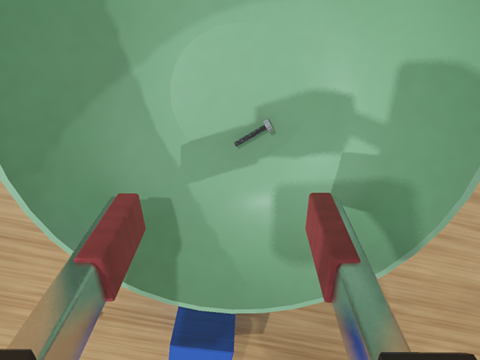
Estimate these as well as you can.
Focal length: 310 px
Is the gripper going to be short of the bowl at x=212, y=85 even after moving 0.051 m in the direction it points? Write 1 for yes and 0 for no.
0

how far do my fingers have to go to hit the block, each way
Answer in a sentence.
Go 0.017 m to the left, 0.103 m down and 0.008 m forward.

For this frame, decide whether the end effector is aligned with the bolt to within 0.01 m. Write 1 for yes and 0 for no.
0

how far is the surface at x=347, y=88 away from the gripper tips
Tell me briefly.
0.081 m.

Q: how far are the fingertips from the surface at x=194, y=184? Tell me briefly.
My estimate: 0.039 m.

